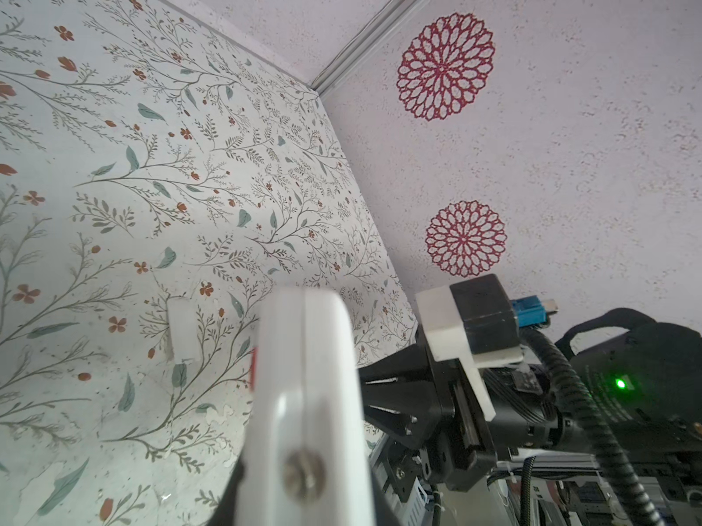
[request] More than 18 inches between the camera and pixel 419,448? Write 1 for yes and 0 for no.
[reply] 0
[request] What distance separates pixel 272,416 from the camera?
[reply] 2.5 inches
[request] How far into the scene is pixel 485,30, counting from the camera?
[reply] 26.9 inches
